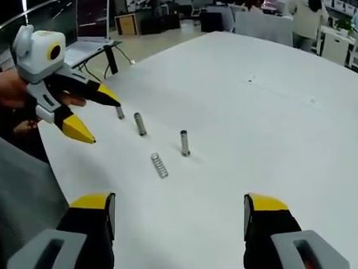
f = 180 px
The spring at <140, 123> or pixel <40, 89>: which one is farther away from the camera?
The spring at <140, 123>
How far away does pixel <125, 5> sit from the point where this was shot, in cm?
451.9cm
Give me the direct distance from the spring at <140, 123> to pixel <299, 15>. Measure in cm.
248.6cm
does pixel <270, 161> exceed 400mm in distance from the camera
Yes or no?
No
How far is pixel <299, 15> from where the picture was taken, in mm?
1460mm
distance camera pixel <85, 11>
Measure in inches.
21.1in
